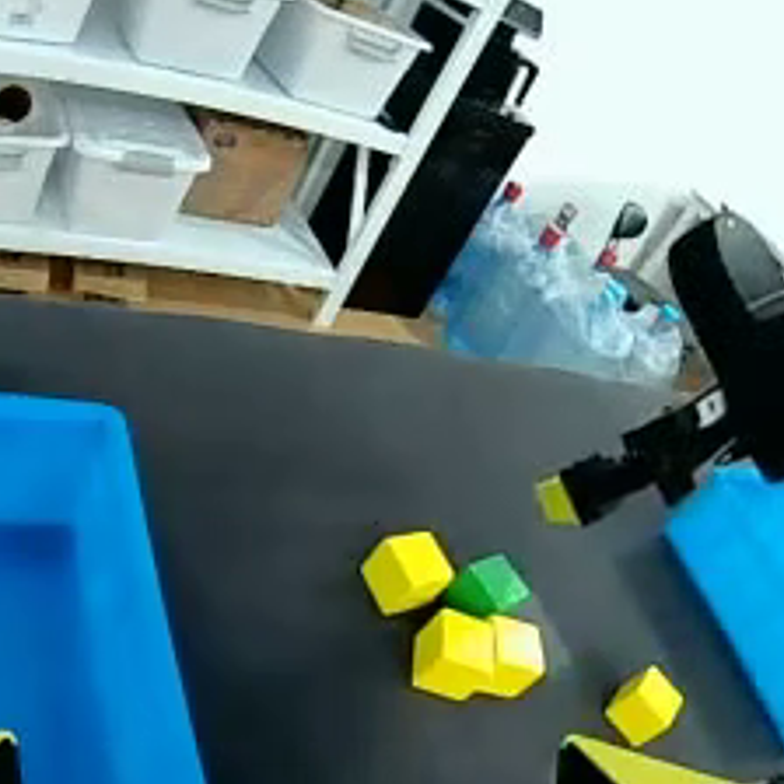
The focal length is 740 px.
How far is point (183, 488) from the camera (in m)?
0.379
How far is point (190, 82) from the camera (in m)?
1.268
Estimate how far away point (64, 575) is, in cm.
31.0
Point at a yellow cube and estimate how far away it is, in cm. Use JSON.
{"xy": [404, 568], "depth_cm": 36.4}
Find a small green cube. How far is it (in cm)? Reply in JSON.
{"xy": [488, 586], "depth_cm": 37.8}
